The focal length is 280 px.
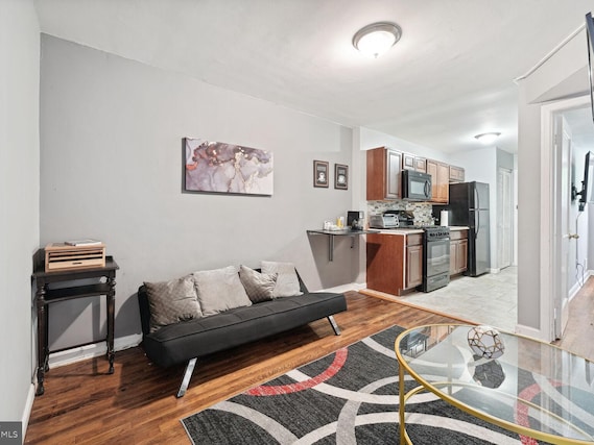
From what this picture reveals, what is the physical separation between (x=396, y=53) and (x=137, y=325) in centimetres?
327

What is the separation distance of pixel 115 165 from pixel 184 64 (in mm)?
1108

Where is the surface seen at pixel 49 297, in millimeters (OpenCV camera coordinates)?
(-1694, 514, 1803)

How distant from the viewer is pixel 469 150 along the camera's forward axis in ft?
19.9

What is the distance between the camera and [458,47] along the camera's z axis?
232 cm

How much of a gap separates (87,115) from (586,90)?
4.05m

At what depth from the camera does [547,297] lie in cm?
262

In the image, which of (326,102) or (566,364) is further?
(326,102)

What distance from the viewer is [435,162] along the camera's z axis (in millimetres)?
5222

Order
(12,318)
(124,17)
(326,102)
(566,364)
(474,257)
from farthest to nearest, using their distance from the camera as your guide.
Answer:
(474,257) > (326,102) > (124,17) > (566,364) > (12,318)

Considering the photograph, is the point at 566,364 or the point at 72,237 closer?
the point at 566,364

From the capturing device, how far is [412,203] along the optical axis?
17.6 feet

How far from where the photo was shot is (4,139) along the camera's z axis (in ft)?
3.80

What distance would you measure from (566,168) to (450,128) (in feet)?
6.12

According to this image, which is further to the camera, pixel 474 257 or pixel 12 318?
pixel 474 257

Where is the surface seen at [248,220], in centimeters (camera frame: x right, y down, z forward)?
(-55, -2, 312)

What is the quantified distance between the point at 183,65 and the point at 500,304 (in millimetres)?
4644

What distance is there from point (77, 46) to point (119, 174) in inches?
40.9

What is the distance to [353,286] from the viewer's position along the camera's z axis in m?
4.25

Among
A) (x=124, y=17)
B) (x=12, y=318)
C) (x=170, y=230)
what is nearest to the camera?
(x=12, y=318)

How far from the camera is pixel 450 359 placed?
5.63 feet

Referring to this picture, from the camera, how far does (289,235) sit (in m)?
3.51

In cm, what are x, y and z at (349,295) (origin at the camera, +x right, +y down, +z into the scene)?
(74, 105, 401)
